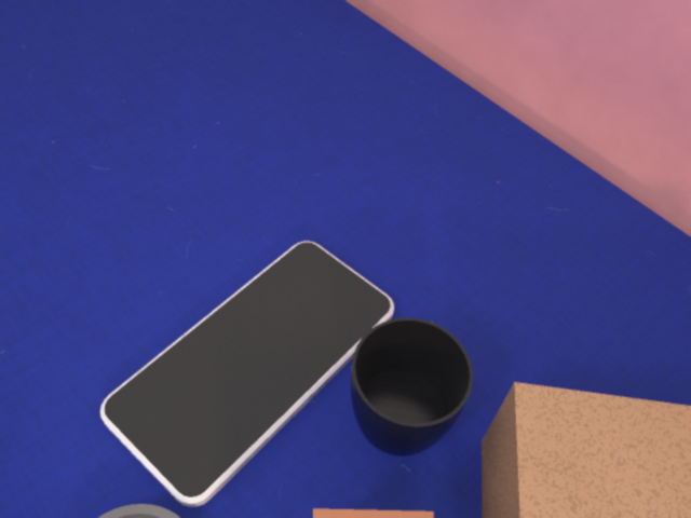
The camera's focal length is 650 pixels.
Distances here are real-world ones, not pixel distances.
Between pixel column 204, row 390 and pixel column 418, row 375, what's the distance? Approx. 10.4cm.
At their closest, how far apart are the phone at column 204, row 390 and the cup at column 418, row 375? Approx. 1.4cm.
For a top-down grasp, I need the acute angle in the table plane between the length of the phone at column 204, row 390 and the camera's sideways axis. Approx. 49°.
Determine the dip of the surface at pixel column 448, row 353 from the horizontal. Approx. 88°.
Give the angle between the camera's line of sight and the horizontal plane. Approx. 52°.
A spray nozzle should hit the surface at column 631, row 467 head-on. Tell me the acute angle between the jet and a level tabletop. Approx. 90°.
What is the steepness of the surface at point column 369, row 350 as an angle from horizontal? Approx. 87°.
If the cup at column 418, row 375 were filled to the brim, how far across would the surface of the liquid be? Approx. 4.9cm.
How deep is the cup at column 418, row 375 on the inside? Approx. 4.0cm.
